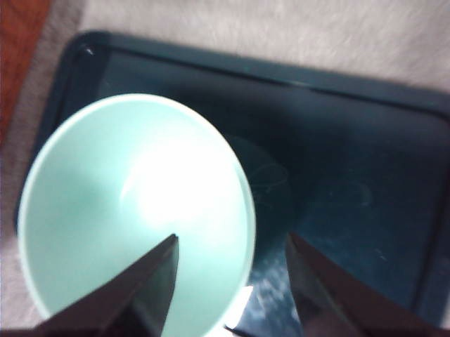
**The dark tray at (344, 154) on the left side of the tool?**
no

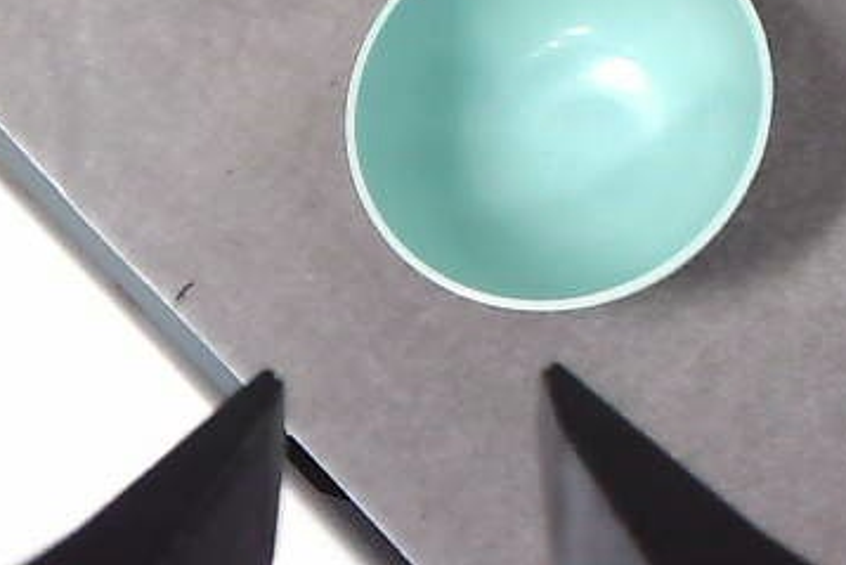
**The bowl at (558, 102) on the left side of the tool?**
no

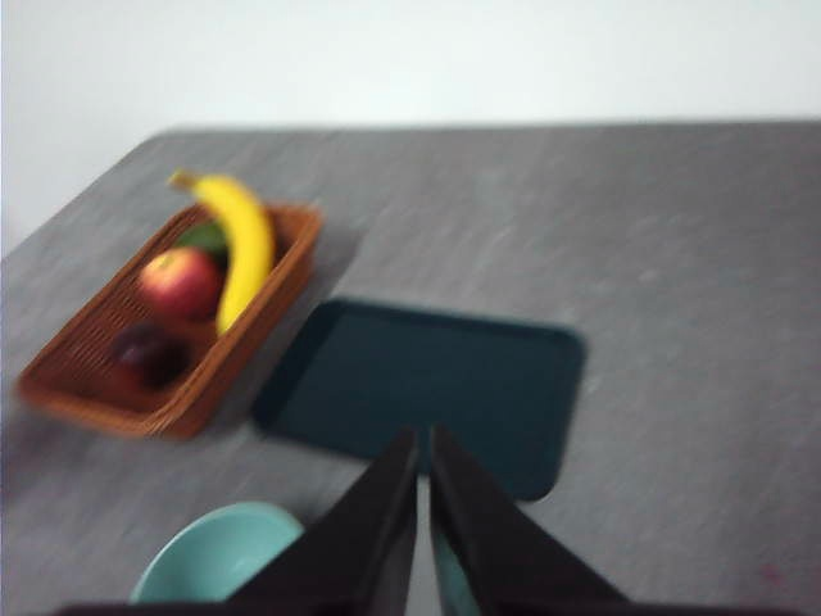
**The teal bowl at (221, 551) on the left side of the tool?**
yes

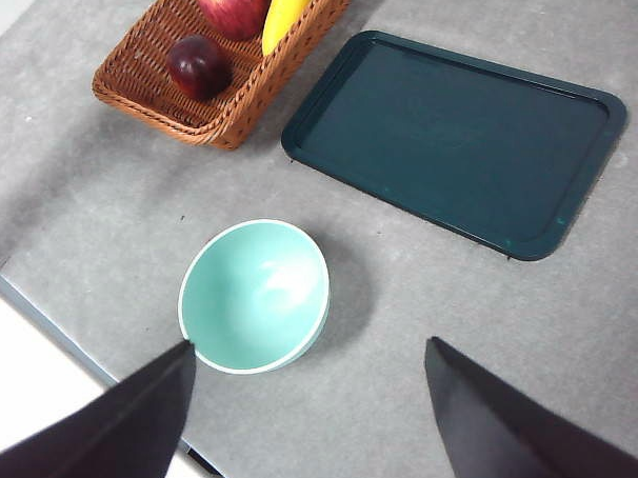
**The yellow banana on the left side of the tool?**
yes

